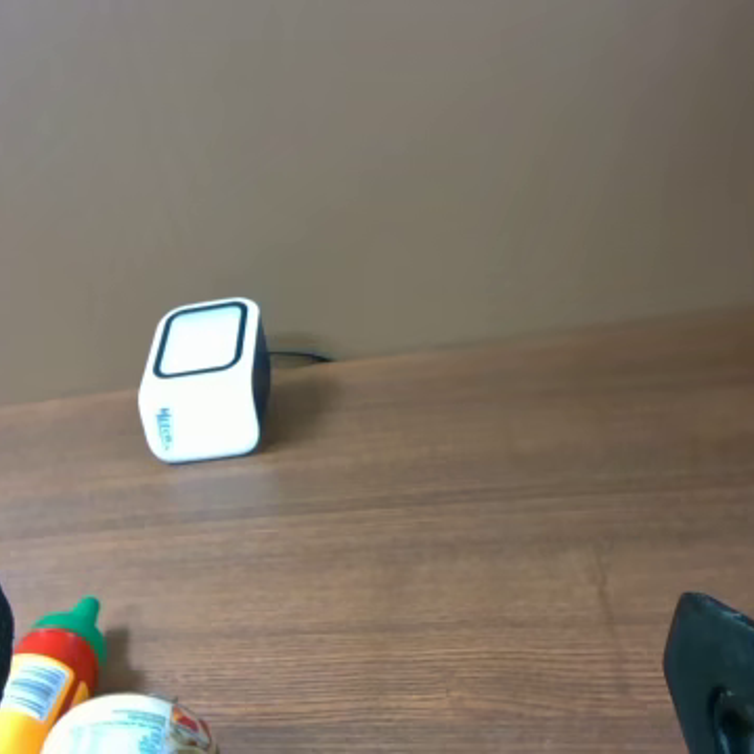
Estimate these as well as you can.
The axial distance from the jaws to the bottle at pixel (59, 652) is 15.6 cm.
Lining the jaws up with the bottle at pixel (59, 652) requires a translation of 12.9 cm to the left and 17.3 cm down.
